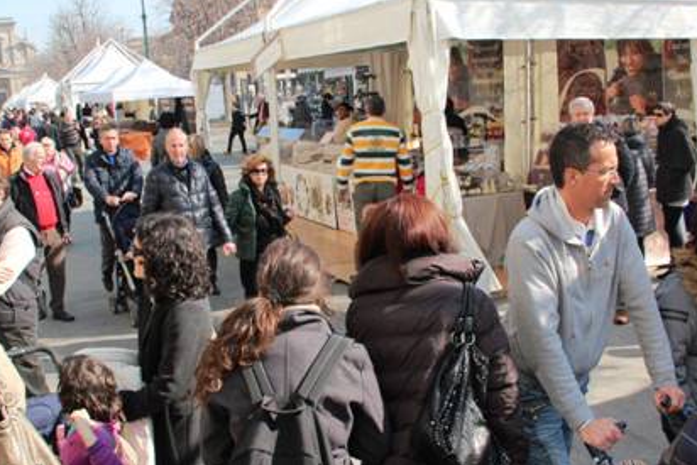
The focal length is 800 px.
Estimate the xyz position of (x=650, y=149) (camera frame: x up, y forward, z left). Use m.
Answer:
(0.87, 8.46, -3.16)

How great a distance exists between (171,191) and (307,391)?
4.63 meters

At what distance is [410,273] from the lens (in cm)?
227

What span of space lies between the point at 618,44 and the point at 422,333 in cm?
774

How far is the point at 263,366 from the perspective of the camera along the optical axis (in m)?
2.12

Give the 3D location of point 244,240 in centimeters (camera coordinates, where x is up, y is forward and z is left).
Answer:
(-7, 676, 89)

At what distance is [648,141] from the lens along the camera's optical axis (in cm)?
916

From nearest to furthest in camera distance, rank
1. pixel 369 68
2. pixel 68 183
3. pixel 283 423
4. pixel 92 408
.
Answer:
1. pixel 283 423
2. pixel 92 408
3. pixel 68 183
4. pixel 369 68

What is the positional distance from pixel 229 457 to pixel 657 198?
643cm

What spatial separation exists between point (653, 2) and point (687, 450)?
19.4ft

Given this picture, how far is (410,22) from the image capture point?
665 cm

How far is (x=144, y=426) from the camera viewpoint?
2955 millimetres

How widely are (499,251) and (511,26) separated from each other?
2.49m

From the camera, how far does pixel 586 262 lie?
2.62 meters

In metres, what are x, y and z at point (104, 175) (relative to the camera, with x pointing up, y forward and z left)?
(0.56, 7.75, 2.40)

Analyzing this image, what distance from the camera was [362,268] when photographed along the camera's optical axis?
242 cm

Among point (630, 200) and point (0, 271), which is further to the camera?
point (630, 200)

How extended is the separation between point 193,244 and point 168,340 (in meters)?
0.36

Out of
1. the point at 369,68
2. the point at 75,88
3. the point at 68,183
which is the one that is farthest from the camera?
the point at 75,88

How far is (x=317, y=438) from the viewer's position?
6.67 ft

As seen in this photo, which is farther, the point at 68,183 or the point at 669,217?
the point at 68,183

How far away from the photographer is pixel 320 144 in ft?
39.5

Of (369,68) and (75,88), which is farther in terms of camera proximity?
(75,88)
